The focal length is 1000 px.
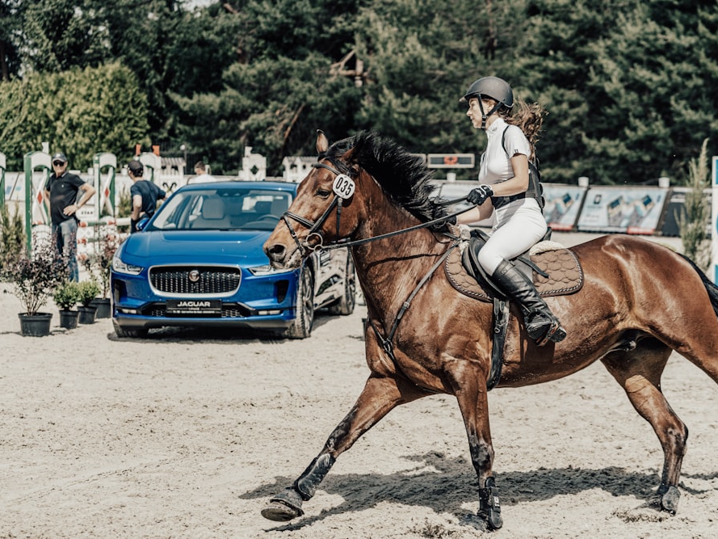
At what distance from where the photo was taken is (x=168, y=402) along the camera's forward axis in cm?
870

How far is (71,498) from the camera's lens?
19.3ft

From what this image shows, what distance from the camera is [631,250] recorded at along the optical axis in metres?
6.12

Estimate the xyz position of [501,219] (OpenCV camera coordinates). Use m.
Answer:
(0.84, -0.29, 5.88)

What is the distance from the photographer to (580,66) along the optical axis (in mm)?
47837

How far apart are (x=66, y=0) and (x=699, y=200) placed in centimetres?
5060

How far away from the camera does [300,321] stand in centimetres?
1207

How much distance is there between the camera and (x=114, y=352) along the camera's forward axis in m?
11.3

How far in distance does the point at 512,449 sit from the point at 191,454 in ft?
7.49

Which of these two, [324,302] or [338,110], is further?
[338,110]

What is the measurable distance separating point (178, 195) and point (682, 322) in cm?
862

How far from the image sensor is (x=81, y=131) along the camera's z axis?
5540 cm

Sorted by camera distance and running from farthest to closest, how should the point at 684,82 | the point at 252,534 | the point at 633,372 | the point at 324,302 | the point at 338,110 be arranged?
the point at 338,110
the point at 684,82
the point at 324,302
the point at 633,372
the point at 252,534

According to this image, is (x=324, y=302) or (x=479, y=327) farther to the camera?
(x=324, y=302)

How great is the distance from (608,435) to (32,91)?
55.4 metres

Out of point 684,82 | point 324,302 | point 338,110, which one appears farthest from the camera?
point 338,110

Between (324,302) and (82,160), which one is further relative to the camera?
(82,160)

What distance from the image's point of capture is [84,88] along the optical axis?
55.6 meters

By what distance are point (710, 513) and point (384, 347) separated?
2121 millimetres

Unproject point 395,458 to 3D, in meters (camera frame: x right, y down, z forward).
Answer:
(0.25, 1.30, 6.87)

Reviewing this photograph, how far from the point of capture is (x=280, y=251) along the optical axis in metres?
5.30

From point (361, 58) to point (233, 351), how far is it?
41102 mm

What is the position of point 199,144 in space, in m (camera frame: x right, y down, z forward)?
(-8.77, -6.86, 54.84)
